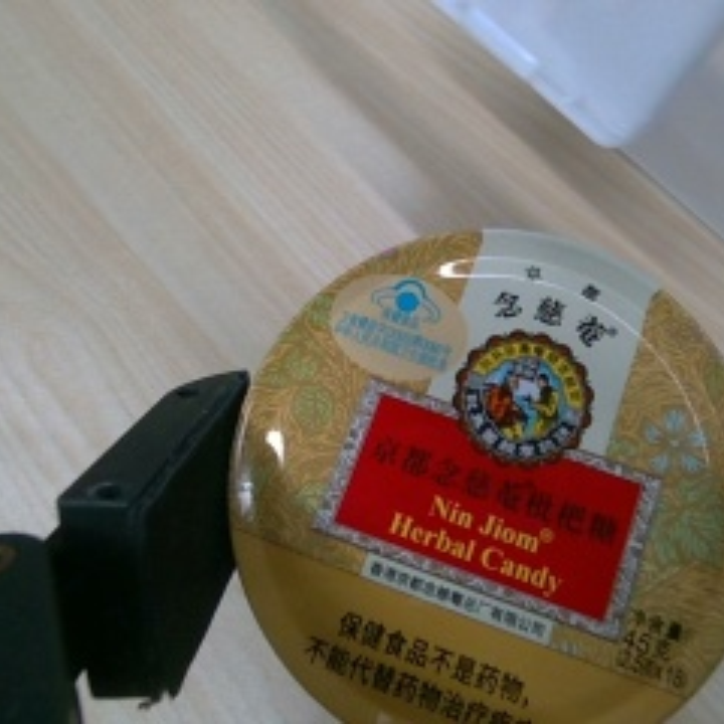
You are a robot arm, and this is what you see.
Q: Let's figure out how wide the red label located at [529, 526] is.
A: 12 mm
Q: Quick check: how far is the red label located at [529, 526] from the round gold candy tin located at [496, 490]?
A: 5 mm
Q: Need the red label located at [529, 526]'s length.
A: 31 mm
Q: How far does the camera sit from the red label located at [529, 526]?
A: 71 mm
